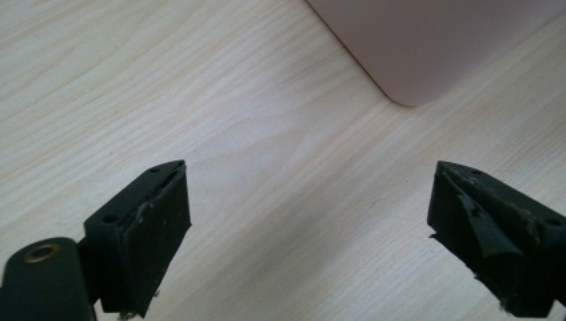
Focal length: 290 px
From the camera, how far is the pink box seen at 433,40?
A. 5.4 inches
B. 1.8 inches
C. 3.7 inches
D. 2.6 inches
A. 5.4 inches
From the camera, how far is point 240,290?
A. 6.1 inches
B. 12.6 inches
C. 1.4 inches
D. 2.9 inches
A. 6.1 inches
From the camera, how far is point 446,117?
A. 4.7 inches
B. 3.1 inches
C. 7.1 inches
C. 7.1 inches
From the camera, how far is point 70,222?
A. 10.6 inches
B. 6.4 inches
B. 6.4 inches
